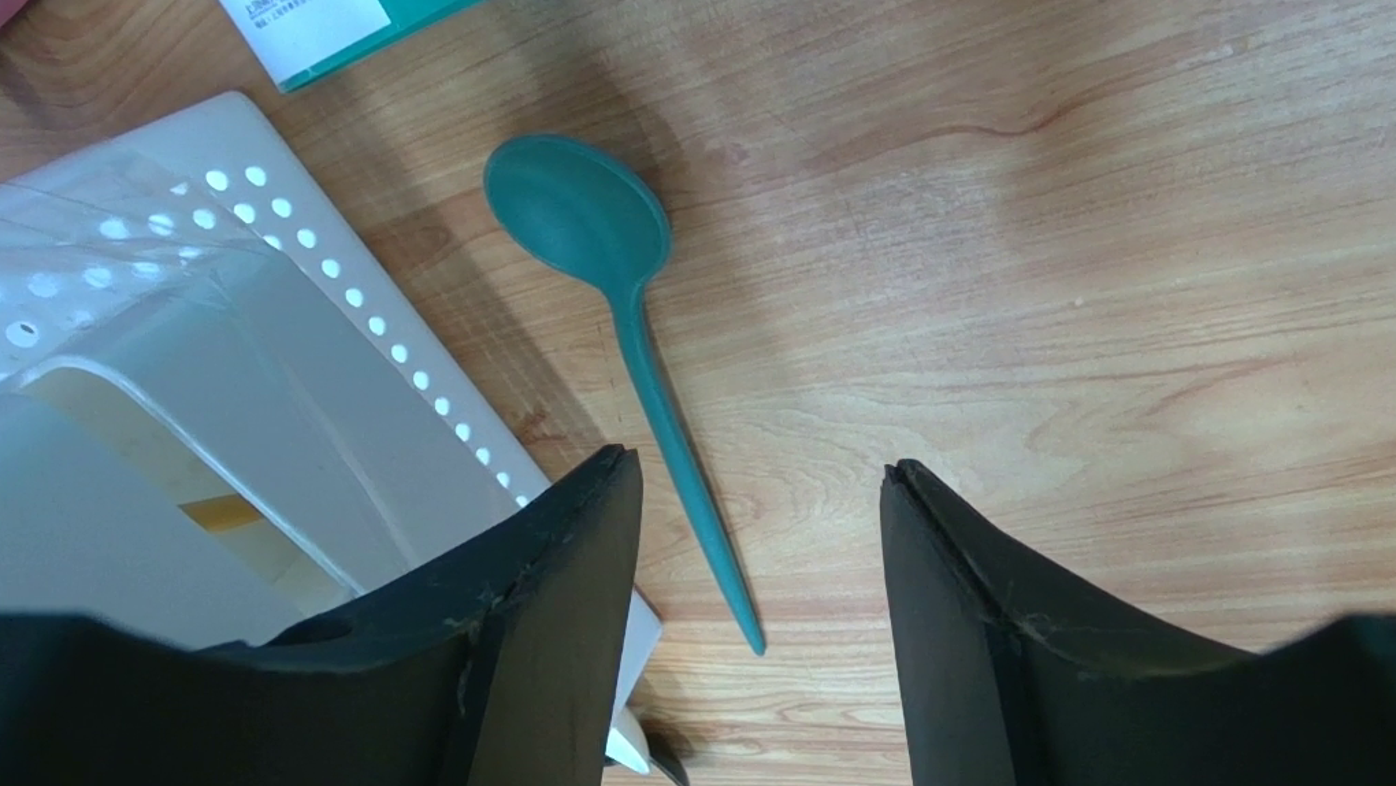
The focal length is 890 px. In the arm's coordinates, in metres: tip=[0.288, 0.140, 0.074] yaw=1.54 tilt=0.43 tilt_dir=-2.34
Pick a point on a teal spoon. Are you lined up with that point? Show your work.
Teal spoon: at (575, 207)
Where the gripper would land: (849, 291)
Offset right in the picture ≈ -0.059 m
Offset up in the picture ≈ 0.019 m
Picture right, in the arm's axes = (cos(yaw), sin(yaw)) = (cos(1.54), sin(1.54)) = (0.031, 1.000)
Picture up, in the arm's axes = (-sin(yaw), cos(yaw)) = (-1.000, 0.031)
Move = offset right × picture right + offset up × picture up = -0.059 × (0.031, 1.000) + 0.019 × (-1.000, 0.031) = (-0.021, -0.058) m
Target = tip + move = (0.288, 0.140) + (-0.021, -0.058) = (0.267, 0.082) m
Length of the move = √((-0.021)² + (-0.058)²) = 0.062 m
Lined up (within 0.02 m)? 0.062 ≥ 0.02, so no
